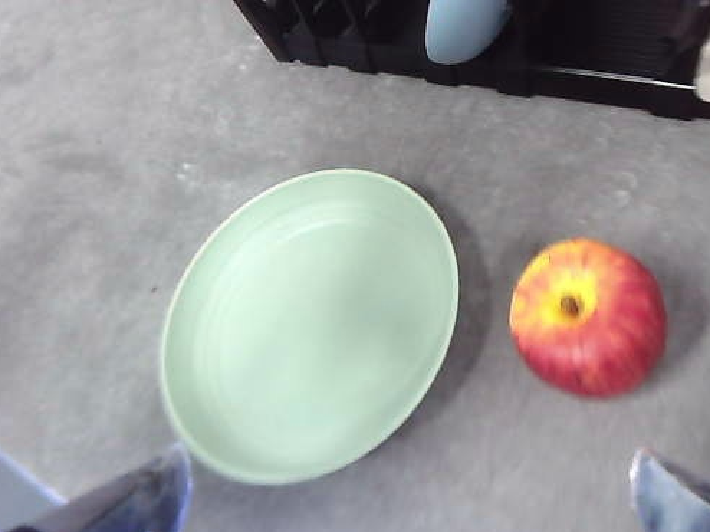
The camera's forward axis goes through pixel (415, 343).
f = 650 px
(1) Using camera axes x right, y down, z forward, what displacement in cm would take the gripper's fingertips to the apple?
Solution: 7.6, -3.9, 15.1
